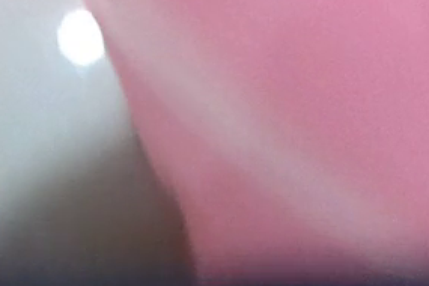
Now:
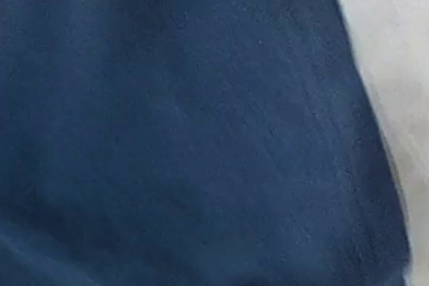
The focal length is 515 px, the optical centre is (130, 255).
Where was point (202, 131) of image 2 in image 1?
out of view
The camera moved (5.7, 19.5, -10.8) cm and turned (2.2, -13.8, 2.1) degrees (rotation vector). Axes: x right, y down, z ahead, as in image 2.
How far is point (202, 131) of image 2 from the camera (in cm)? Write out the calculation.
Same point in image 1: out of view, so can't triangulate
Depth by eye ≈ 20.8 cm
